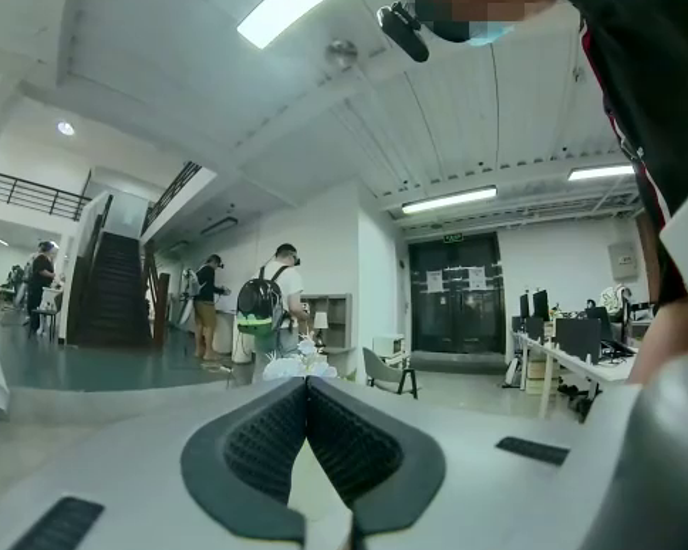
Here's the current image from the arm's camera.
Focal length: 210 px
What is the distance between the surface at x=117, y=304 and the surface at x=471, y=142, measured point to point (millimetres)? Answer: Around 6519 millimetres
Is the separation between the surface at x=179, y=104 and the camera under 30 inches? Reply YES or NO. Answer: NO
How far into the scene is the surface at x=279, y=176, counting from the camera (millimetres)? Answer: Around 2745 millimetres
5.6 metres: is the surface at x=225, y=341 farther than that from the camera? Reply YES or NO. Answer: NO
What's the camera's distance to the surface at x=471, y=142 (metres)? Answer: Around 2.183 metres
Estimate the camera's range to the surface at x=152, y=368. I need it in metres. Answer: Around 1.828 metres
